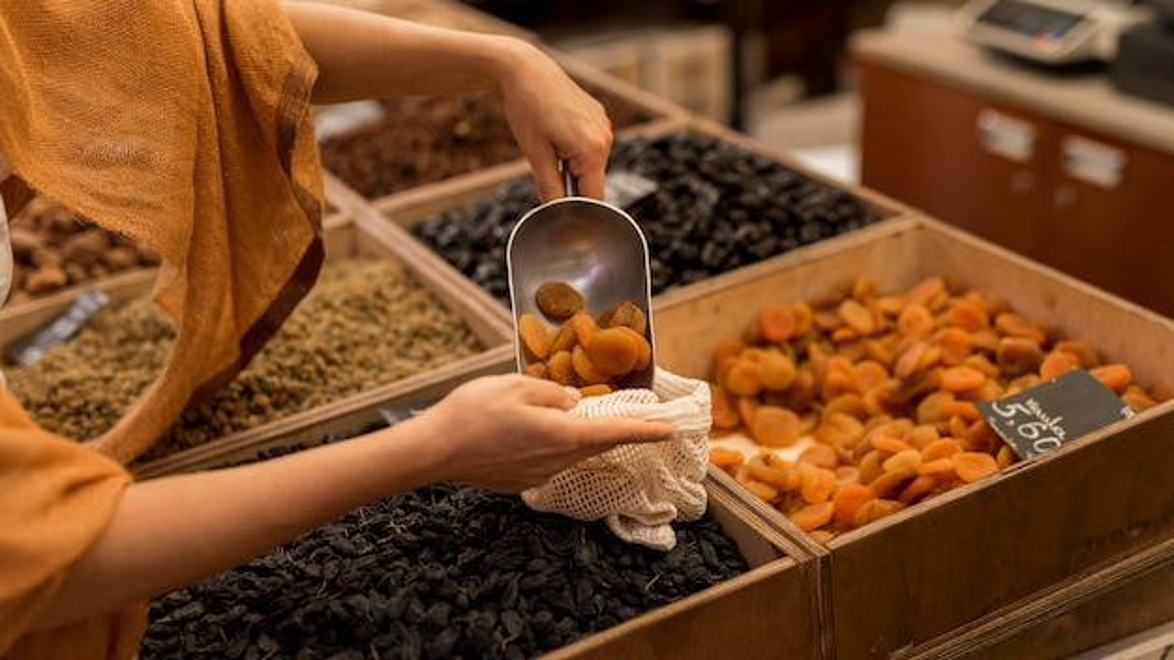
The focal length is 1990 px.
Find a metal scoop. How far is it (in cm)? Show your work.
Location: (580, 263)
Edge pixels: (531, 210), (655, 370)
Size in the image = sqrt((655 - 531)^2 + (370 - 210)^2) = 202 px
True size ≈ 17.3 cm
Depth = focal length * true size / size in the image = 1990 * 17.3 / 202 = 170.4 cm
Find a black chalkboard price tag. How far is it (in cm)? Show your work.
Location: (1053, 413)
Edge pixels: (991, 426), (1120, 398)
Size in the image = sqrt((1120 - 991)^2 + (426 - 398)^2) = 132 px
True size ≈ 11.6 cm
Depth = focal length * true size / size in the image = 1990 * 11.6 / 132 = 174.9 cm
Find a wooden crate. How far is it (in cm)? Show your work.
Location: (518, 169)
Edge pixels: (338, 203), (918, 214)
Size in the image = sqrt((918 - 338)^2 + (214 - 203)^2) = 580 px
True size ≈ 68.7 cm
Depth = focal length * true size / size in the image = 1990 * 68.7 / 580 = 235.7 cm
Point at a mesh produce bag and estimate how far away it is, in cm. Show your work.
Location: (640, 467)
Edge pixels: (587, 518), (707, 387)
Size in the image = sqrt((707 - 587)^2 + (518 - 387)^2) = 178 px
True size ≈ 14.3 cm
Depth = focal length * true size / size in the image = 1990 * 14.3 / 178 = 159.9 cm
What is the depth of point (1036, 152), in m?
2.522
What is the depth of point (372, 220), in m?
2.303
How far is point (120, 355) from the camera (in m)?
2.033
